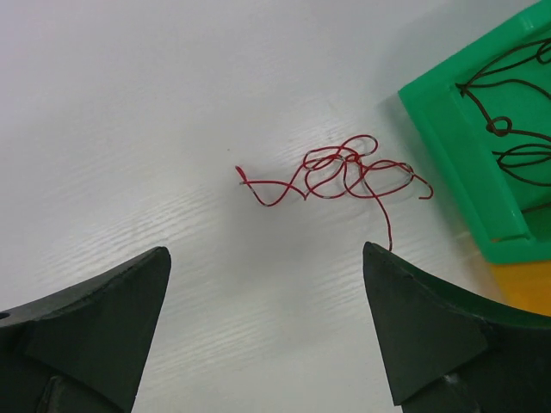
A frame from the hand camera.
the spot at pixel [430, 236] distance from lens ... 0.24m
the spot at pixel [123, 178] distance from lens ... 0.23m
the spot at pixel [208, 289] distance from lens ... 0.24m
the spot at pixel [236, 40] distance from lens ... 0.22m
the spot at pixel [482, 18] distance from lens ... 0.23m
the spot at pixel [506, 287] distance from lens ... 0.21m
